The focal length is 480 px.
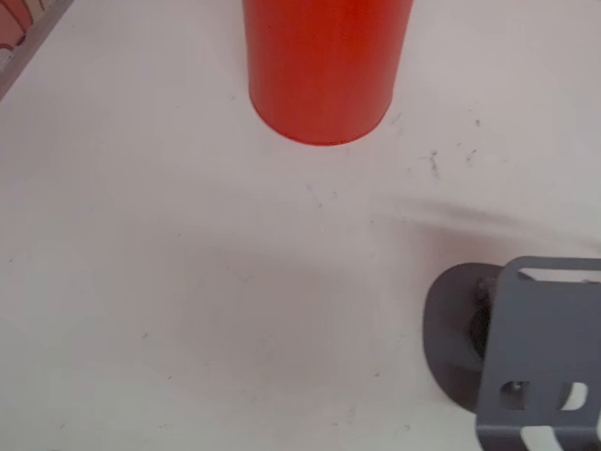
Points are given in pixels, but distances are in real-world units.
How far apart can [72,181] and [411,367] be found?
0.777 ft

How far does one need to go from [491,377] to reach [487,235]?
0.350 ft

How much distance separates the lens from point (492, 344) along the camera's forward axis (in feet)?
0.698

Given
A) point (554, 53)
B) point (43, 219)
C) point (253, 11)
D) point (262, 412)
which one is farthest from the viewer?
point (554, 53)

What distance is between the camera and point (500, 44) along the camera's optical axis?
0.385 meters

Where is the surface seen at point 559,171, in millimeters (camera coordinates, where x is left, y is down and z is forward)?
(-178, -35, 326)

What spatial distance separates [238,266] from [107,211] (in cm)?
9.1

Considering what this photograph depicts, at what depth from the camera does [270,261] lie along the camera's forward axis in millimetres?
289

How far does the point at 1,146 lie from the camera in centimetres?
32.5

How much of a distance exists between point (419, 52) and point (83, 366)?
1.027ft

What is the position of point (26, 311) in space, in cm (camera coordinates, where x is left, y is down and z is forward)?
(15.4, 4.5, 27.2)

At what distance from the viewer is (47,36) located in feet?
1.239

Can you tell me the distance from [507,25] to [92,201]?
350mm

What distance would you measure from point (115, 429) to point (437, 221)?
0.703ft

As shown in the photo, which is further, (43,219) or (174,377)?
(43,219)

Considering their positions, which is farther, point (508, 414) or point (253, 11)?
point (253, 11)

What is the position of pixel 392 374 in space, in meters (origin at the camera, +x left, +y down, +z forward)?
(-0.050, 0.074, 0.259)

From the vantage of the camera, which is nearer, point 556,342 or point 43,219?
point 556,342

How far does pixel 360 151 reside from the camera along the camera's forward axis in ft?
1.082

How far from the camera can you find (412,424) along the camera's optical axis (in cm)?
24.8

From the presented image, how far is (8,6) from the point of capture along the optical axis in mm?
400

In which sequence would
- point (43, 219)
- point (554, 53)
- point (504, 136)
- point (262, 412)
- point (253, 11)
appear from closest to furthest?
1. point (262, 412)
2. point (253, 11)
3. point (43, 219)
4. point (504, 136)
5. point (554, 53)

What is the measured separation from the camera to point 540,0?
1.353 feet
